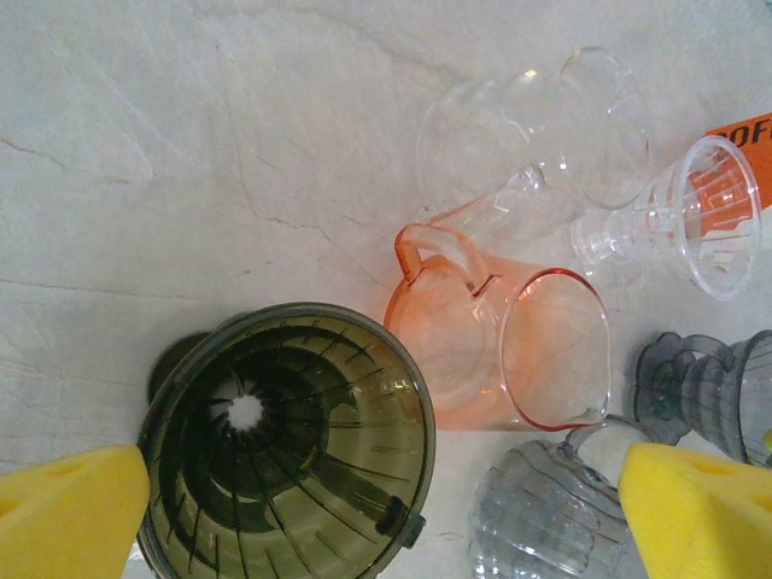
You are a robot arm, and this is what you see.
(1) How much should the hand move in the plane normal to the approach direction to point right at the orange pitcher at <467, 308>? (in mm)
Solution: Right 40 millimetres, down 31 millimetres.
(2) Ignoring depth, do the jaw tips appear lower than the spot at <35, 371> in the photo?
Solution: Yes.
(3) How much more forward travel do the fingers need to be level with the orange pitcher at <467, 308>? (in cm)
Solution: Approximately 12.6 centimetres.
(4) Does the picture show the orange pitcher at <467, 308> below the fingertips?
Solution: No.
